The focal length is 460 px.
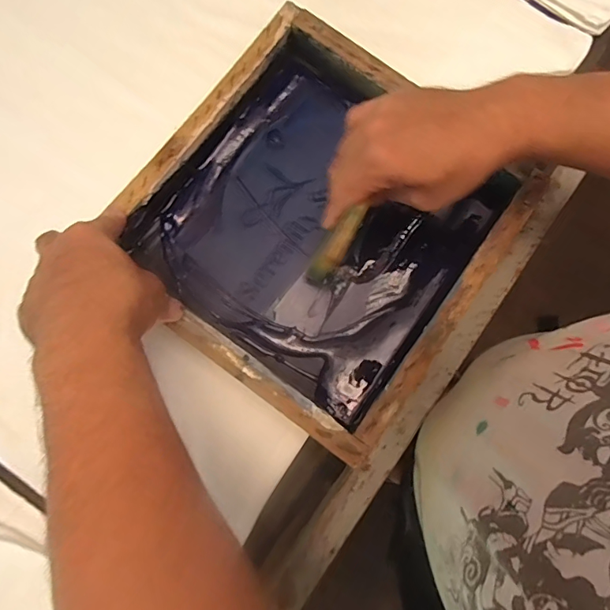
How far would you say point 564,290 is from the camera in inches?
59.69

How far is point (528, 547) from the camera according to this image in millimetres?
254

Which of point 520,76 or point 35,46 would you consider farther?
point 35,46

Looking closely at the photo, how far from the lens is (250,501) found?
0.421m

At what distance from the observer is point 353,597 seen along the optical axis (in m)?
1.442

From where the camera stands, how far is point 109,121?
50.1 centimetres

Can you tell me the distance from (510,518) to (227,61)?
50.9 cm

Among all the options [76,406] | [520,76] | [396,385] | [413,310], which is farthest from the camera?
[413,310]

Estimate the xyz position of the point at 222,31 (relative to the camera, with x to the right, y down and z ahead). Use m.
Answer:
(-0.092, -0.311, 0.511)

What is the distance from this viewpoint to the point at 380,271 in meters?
0.464

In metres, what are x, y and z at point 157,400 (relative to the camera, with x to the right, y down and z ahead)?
(-0.086, 0.055, 0.281)

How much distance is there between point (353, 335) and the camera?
45.7cm

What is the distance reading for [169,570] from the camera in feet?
0.728

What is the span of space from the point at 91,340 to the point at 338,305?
242 millimetres

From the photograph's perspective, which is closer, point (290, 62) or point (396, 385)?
point (396, 385)

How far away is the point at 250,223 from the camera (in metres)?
0.478

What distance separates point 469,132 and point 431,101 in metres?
0.041

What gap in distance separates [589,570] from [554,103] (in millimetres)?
271

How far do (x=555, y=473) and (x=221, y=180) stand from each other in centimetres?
39.7

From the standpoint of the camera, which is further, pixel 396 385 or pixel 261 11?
pixel 261 11

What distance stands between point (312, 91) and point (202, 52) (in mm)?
132

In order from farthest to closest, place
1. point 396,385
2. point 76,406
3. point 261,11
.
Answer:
point 261,11 > point 396,385 > point 76,406

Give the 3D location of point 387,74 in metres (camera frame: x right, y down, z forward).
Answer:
(0.083, -0.233, 0.443)
